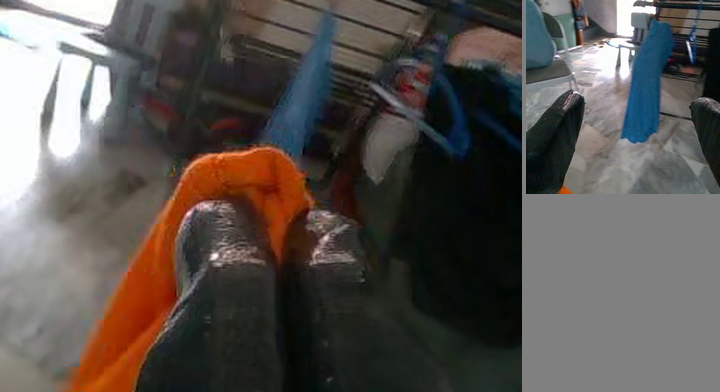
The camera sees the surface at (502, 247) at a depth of 0.94 metres.
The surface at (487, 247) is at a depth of 0.95 metres.
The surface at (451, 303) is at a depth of 1.01 metres.
